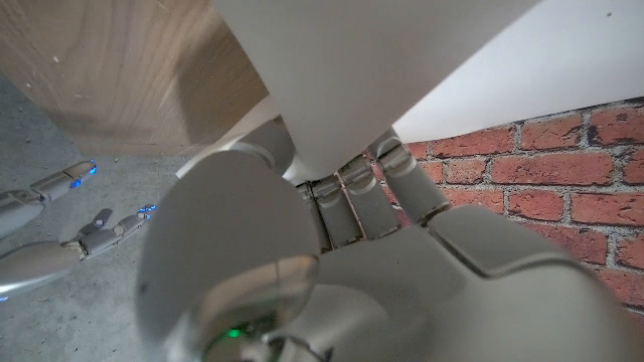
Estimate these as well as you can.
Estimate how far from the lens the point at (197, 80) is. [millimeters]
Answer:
roughly 215mm
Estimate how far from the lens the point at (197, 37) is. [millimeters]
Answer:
roughly 151mm
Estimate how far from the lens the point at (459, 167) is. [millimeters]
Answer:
roughly 587mm
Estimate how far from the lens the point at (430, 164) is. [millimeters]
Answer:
roughly 639mm
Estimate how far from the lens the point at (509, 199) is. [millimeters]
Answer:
roughly 517mm
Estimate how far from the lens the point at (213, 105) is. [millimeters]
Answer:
roughly 285mm
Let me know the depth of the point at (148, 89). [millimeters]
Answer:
roughly 226mm
